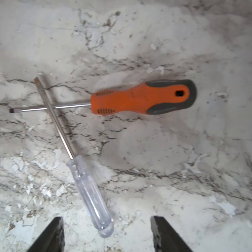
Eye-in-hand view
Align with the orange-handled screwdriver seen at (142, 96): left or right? Right
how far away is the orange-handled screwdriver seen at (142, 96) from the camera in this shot Approx. 0.120 metres
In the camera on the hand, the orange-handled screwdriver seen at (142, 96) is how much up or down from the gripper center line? Up by 0.060 metres
